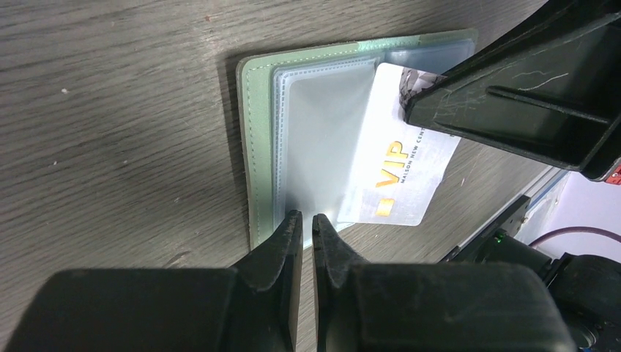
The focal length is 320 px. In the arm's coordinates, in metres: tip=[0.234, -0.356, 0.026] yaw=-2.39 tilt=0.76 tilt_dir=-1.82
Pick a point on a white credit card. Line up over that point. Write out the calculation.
White credit card: at (404, 152)
Going straight down, the gripper lands at: (290, 205)
Gap right in the image ≈ 0.061 m
Gap up in the image ≈ 0.020 m
Image right, in the arm's axes = (cos(yaw), sin(yaw)) = (cos(-2.39), sin(-2.39)) = (-0.731, -0.683)
Image up, in the arm's axes = (-sin(yaw), cos(yaw)) = (0.683, -0.731)
Move = gap right × image right + gap up × image up = 0.061 × (-0.731, -0.683) + 0.020 × (0.683, -0.731) = (-0.031, -0.056) m
Goal = tip + move = (0.234, -0.356) + (-0.031, -0.056) = (0.203, -0.412) m
Length of the move = √((-0.031)² + (-0.056)²) = 0.064 m
Lined up to begin with (within 0.02 m)? 0.064 ≥ 0.02, so no
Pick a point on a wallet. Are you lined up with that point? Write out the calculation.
Wallet: at (302, 87)
Going straight down, the gripper lands at: (290, 205)
Gap right in the image ≈ 0.003 m
Gap up in the image ≈ 0.059 m
Image right, in the arm's axes = (cos(yaw), sin(yaw)) = (cos(-2.39), sin(-2.39)) = (-0.731, -0.683)
Image up, in the arm's axes = (-sin(yaw), cos(yaw)) = (0.683, -0.731)
Move = gap right × image right + gap up × image up = 0.003 × (-0.731, -0.683) + 0.059 × (0.683, -0.731) = (0.038, -0.045) m
Goal = tip + move = (0.234, -0.356) + (0.038, -0.045) = (0.272, -0.401) m
Length of the move = √(0.038² + (-0.045)²) = 0.059 m
Lined up (within 0.02 m)? 0.059 ≥ 0.02, so no
